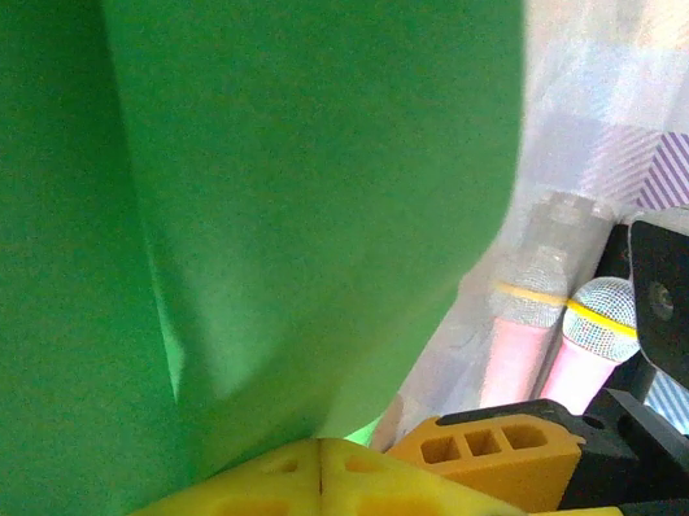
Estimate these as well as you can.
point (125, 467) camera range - 6.4 cm
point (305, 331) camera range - 7.8 cm
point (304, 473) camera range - 7.5 cm
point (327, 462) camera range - 7.8 cm
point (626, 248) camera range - 42.5 cm
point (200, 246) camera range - 6.0 cm
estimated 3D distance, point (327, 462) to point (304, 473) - 0.5 cm
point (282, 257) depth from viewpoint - 6.9 cm
